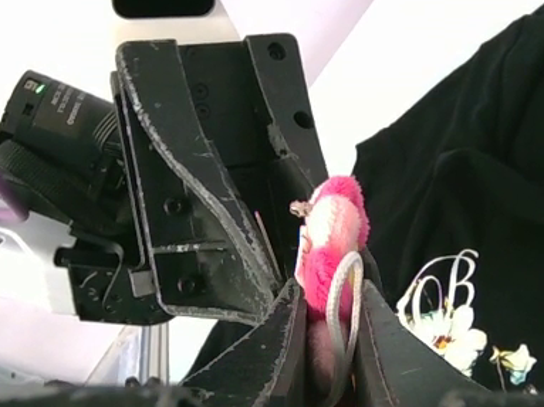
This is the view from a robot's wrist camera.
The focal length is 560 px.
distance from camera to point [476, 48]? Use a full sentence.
Looking through the camera, point [476, 48] is about 0.442 meters away.

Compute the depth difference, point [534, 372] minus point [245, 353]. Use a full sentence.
Taking point [245, 353] as the reference, point [534, 372] is farther away by 0.170 meters.

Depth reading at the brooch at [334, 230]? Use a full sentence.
The camera is separated from the brooch at [334, 230] by 0.129 meters.

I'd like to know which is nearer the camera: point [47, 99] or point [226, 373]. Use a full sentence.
Looking at point [47, 99] and point [226, 373], the camera sits closer to point [226, 373].

